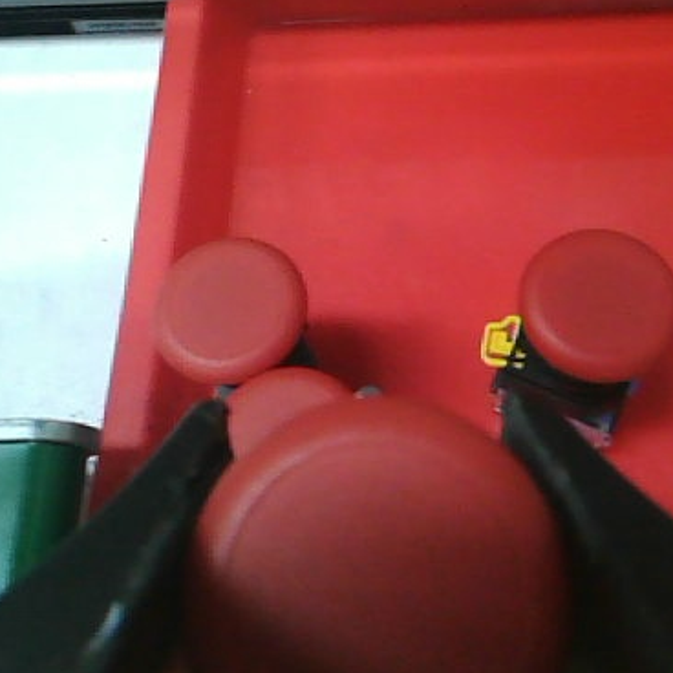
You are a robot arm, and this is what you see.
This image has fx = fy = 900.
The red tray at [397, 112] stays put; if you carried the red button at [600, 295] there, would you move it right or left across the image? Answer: Left
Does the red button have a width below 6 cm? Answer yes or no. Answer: Yes
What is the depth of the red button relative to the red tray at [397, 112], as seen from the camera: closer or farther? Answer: Closer
